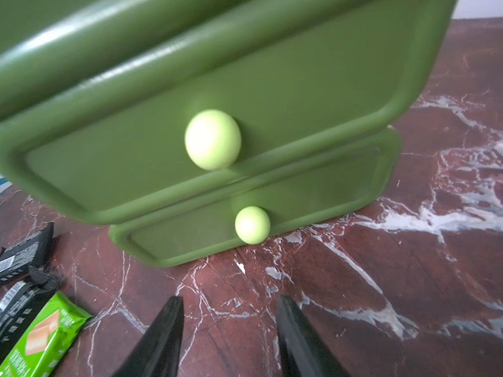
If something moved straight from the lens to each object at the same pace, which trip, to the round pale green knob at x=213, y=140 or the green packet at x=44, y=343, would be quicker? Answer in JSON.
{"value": "the round pale green knob"}
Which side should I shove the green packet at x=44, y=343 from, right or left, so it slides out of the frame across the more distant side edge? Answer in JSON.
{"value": "left"}
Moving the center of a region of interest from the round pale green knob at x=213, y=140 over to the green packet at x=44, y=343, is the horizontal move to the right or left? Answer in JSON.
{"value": "left"}
